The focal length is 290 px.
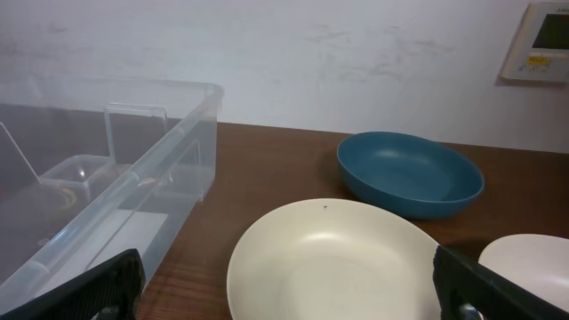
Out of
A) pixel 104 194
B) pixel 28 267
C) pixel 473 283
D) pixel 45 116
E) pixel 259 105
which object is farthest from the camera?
pixel 259 105

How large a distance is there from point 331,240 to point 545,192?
1.262 ft

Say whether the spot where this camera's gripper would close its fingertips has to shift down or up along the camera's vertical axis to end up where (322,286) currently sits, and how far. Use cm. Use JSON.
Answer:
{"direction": "down", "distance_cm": 9.1}

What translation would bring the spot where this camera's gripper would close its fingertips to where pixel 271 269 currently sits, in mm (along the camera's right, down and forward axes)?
(-10, 77, 195)

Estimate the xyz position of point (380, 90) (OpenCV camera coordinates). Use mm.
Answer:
(195, -137, 573)

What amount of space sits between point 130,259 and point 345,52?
1.777ft

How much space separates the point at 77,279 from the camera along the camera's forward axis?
72mm

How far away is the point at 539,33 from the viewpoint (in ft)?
1.591

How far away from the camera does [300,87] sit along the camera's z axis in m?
0.590

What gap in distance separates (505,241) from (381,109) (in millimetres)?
357

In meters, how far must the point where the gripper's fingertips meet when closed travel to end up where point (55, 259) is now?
0.125

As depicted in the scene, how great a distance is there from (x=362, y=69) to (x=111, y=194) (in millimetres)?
496

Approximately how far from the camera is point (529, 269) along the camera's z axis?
294 millimetres

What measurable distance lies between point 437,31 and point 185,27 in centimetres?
47.1

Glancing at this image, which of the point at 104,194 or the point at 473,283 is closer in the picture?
the point at 473,283

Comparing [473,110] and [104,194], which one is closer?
[104,194]

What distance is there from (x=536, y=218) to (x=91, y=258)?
0.518 meters

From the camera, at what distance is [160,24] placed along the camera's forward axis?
0.564m

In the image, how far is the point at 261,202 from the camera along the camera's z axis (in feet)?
1.311

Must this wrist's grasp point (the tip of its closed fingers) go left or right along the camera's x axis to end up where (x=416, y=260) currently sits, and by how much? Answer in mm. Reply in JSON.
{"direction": "right", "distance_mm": 137}

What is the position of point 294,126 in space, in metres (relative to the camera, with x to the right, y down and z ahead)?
(0.028, -0.070, 0.631)

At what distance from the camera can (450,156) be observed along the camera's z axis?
1.495 ft

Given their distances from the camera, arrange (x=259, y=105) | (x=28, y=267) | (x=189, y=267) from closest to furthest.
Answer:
1. (x=28, y=267)
2. (x=189, y=267)
3. (x=259, y=105)

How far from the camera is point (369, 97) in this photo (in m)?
0.582

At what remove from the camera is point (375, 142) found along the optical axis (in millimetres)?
504

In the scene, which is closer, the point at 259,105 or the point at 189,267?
the point at 189,267

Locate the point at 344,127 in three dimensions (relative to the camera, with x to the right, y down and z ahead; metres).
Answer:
(0.134, -0.067, 0.619)
